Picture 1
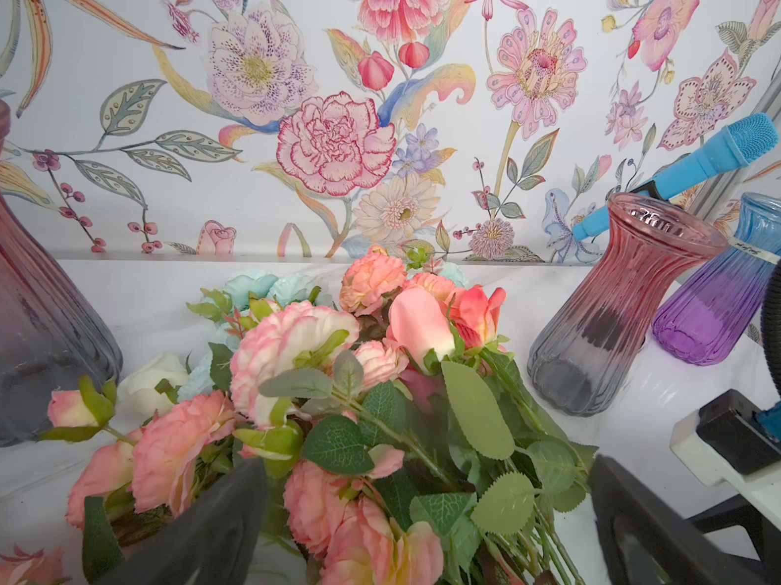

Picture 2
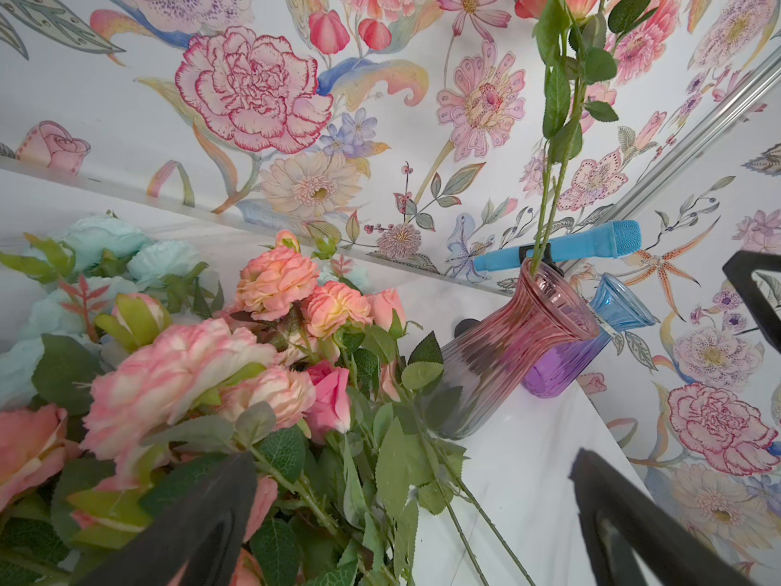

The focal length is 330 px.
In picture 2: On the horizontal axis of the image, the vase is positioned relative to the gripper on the right.
